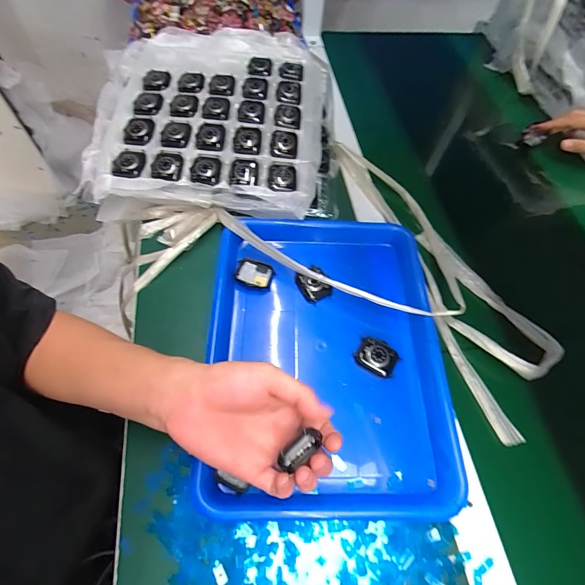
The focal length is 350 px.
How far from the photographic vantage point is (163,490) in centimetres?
33.0

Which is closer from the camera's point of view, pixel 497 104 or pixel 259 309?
pixel 259 309

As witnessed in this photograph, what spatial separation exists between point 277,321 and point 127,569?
268 mm

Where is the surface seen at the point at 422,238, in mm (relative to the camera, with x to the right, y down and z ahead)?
(184, -76, 496)

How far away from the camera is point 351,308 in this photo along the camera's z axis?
0.432 meters

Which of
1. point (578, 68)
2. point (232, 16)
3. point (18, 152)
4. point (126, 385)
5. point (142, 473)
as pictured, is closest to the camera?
point (126, 385)

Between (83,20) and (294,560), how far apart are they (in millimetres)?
1553

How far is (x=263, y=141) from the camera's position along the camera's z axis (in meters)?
0.473

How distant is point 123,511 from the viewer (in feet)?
1.056

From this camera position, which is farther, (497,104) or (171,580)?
(497,104)

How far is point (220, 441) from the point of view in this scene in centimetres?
26.7

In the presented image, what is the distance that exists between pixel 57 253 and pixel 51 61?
718 mm

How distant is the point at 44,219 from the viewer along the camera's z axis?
1352mm

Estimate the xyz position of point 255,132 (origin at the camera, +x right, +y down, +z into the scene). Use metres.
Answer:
(-0.051, -0.219, 0.481)

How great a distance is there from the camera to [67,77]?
4.368ft

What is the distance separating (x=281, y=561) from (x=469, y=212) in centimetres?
118.2

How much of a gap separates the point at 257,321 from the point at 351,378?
0.129 metres

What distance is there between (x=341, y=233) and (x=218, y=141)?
20.3 cm

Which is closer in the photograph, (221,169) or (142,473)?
(142,473)

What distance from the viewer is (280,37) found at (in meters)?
0.592

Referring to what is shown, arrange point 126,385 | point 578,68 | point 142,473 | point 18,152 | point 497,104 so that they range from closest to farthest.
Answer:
point 126,385 → point 142,473 → point 578,68 → point 497,104 → point 18,152

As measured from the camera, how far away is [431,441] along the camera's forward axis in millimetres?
359

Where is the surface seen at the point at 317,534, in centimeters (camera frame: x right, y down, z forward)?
(2.2, 21.9, 31.7)
